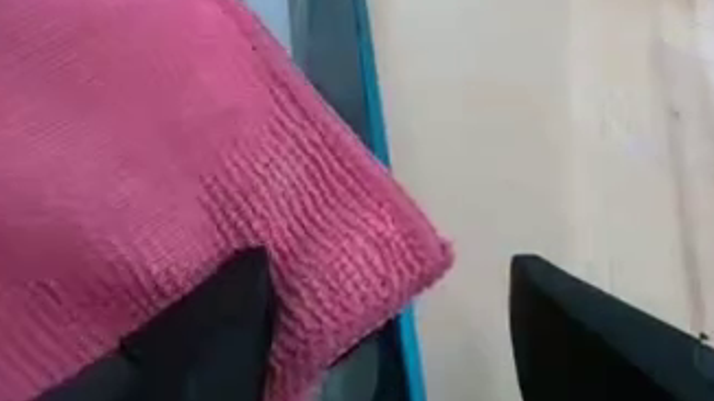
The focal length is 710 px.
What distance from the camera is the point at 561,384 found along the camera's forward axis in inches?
3.48

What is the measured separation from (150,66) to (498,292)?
0.235 ft

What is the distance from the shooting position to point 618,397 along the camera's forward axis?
0.246 feet

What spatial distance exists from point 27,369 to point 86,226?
21mm

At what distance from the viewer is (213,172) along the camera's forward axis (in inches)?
4.24

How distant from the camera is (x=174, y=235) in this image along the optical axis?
10.3 centimetres

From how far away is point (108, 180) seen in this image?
10.5 centimetres

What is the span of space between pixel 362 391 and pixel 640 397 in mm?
52

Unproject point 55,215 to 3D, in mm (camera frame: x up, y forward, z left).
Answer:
(-2, 102, 44)

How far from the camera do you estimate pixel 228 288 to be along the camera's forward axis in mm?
91

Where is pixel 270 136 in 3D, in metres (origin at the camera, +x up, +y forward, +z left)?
(0.010, 0.111, 0.014)

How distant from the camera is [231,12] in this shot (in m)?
0.119

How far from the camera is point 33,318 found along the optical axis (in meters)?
0.099

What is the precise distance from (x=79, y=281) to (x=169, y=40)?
41 mm

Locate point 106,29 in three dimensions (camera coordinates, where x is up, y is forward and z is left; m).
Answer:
(0.028, 0.114, 0.041)

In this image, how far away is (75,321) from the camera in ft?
0.326

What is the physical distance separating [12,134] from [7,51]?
0.015 metres

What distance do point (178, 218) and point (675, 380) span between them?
68 millimetres
